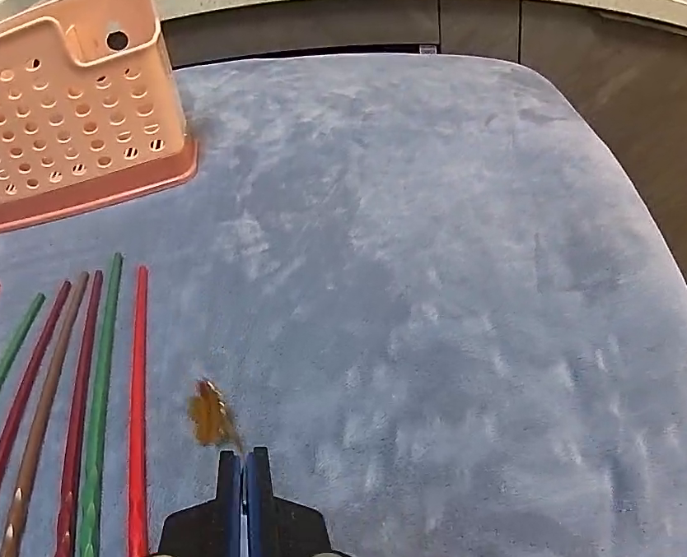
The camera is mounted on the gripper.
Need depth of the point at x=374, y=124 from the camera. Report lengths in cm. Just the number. 38.1
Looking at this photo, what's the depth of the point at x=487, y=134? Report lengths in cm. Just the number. 36.5
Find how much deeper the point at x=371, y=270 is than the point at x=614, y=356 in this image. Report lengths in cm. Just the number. 4.5
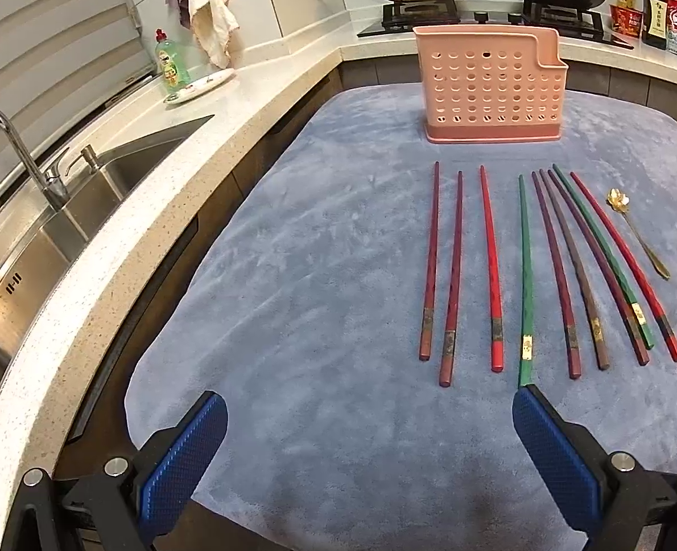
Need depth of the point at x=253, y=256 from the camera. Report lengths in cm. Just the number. 34.1
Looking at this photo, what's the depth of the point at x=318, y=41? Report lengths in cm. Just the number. 86.2
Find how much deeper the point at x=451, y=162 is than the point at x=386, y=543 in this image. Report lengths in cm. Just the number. 21.9
